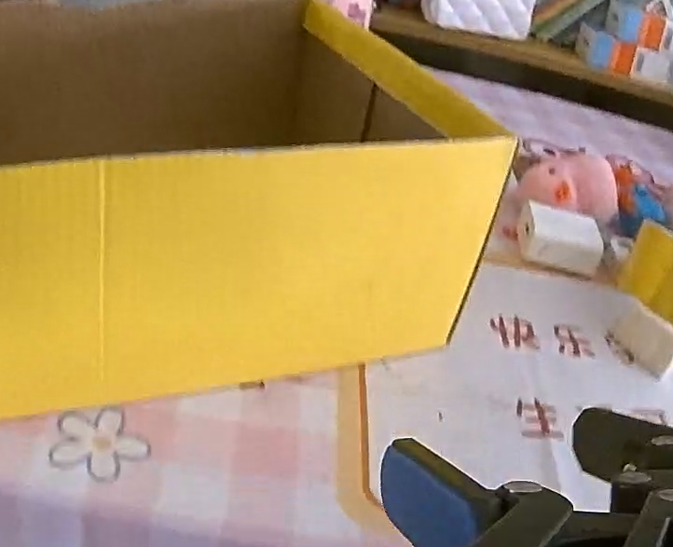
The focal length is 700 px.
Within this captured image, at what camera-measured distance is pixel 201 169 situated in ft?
0.736

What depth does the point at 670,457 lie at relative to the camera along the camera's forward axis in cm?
14.2

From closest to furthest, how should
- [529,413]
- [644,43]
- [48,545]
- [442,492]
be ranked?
[442,492]
[48,545]
[529,413]
[644,43]

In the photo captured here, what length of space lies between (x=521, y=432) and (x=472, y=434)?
2.7 centimetres

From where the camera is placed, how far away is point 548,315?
39.8 centimetres

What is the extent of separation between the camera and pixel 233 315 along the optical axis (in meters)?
0.273

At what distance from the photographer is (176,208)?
23.0 centimetres

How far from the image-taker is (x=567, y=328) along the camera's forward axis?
39.2 centimetres

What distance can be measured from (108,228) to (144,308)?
4.1 centimetres

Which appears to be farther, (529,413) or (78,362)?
(529,413)

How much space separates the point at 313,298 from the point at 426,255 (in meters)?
0.054

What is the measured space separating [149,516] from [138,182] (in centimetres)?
12.2

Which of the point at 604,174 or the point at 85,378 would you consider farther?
the point at 604,174

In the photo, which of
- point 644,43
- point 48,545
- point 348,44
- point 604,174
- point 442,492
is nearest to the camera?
point 442,492

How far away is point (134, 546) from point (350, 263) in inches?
5.52

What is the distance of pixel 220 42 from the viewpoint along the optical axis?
0.415m

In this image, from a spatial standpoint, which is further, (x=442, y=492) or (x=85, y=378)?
(x=85, y=378)

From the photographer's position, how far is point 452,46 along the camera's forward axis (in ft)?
2.468

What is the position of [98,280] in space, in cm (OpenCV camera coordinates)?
(-8.3, 0.3, 23.4)

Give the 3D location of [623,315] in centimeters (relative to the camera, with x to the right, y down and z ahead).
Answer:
(17.1, 2.4, 38.7)

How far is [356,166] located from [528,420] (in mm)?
156

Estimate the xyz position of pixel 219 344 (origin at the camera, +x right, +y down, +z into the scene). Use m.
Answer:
(-0.047, 0.029, 0.280)

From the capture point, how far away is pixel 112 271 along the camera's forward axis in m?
0.235
